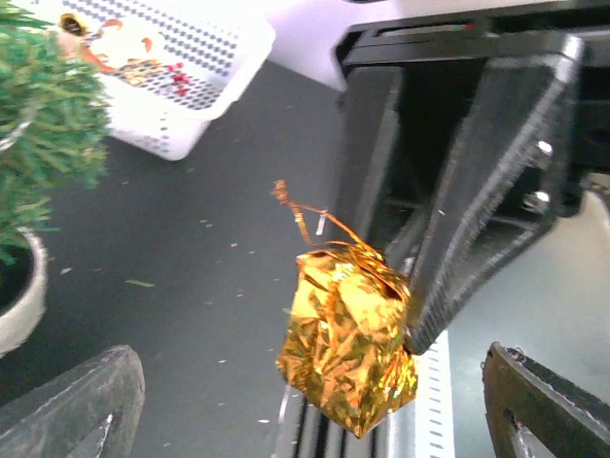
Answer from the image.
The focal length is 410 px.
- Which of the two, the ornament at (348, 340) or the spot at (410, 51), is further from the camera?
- the spot at (410, 51)
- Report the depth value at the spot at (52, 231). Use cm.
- approximately 38.4 cm
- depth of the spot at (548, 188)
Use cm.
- approximately 12.3 cm
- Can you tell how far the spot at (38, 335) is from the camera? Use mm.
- approximately 326 mm
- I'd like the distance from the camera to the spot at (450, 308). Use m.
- approximately 0.113 m
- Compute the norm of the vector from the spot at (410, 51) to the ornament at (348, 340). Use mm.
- approximately 91 mm
